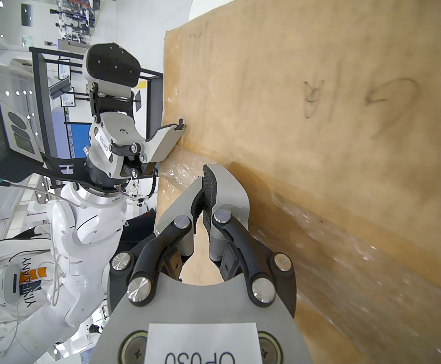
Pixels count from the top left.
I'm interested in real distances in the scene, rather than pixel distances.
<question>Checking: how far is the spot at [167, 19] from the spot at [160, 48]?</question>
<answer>~0.29 m</answer>
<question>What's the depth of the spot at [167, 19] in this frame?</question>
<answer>~1.60 m</answer>
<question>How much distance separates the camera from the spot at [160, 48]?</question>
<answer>~1.79 m</answer>
